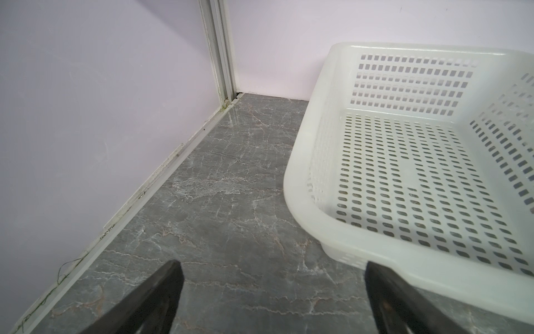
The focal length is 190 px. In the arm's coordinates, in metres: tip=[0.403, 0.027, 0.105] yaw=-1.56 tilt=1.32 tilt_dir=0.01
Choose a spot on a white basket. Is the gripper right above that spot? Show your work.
White basket: at (408, 179)
Going straight down, the gripper lands at: (272, 320)
Error right in the image ~ 0.178 m
Error up in the image ~ 0.130 m
Image right, in the arm's axes = (cos(yaw), sin(yaw)) = (cos(-1.56), sin(-1.56)) = (0.011, -1.000)
Image up, in the arm's axes = (-sin(yaw), cos(yaw)) = (1.000, 0.011)
Move = error right * image right + error up * image up = 0.178 * (0.011, -1.000) + 0.130 * (1.000, 0.011) = (0.132, -0.177) m
Goal = tip + move = (0.403, 0.027) + (0.132, -0.177) = (0.535, -0.150) m
Distance to move = sqrt(0.132**2 + (-0.177)**2) = 0.221 m
Lined up (within 0.02 m)? 0.221 >= 0.02, so no
